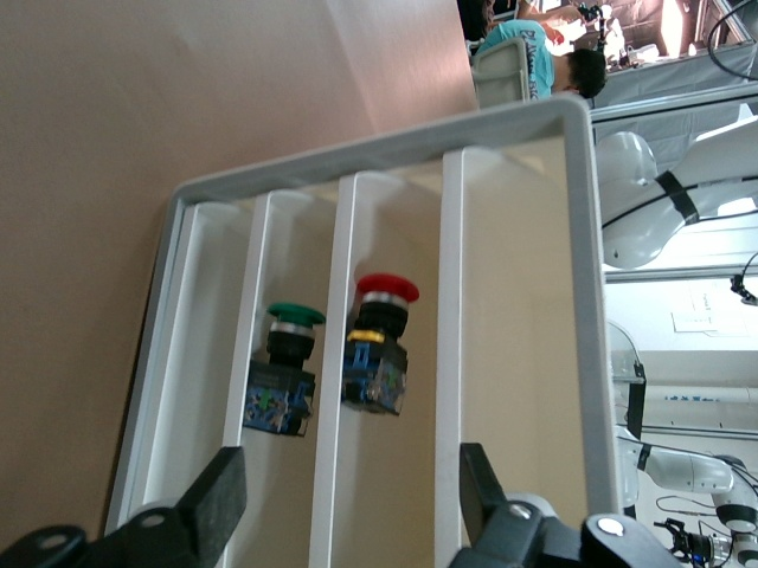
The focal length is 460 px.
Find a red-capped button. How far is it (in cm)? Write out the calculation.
Pixel: (393, 284)
Edge pixels: (359, 280), (418, 291)
Apparent span = sqrt((418 - 359)^2 + (291 - 280)^2) = 60 px
Physical span: about 3.6 cm
Depth = focal length * physical span / apparent span = 460 * 3.6 / 60 = 27.6 cm
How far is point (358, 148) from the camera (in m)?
0.278
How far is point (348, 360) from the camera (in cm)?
25.9
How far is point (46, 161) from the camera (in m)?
0.266
